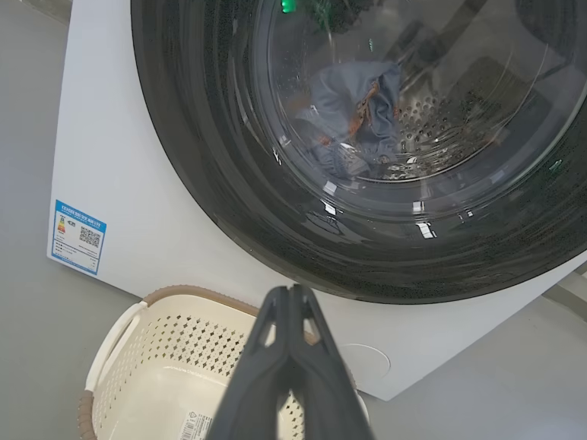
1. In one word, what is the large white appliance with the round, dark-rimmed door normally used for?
Washing
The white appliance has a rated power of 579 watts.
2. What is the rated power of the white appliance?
579 watts
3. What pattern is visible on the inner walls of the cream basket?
The walls have rows of small holes.
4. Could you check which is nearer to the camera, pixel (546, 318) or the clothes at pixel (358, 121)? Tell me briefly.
That's the clothes at pixel (358, 121).
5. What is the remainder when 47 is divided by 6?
The remainder is 5.
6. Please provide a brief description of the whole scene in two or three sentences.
A white front-loading washing machine with a dark, round door stands on a grey floor, and a blue-grey cloth item with orange-brown parts is visible inside its metal drum. A cream basket with a brownish rim is beside the machine. A dark grey gripper extends into view from the bottom edge.
